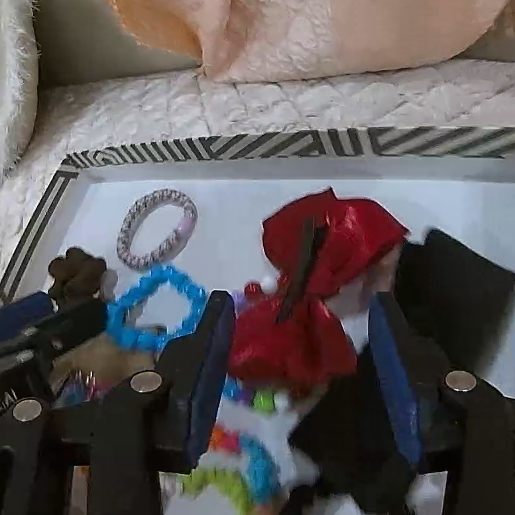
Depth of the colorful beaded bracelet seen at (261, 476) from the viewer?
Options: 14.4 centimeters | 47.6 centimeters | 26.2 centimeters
14.4 centimeters
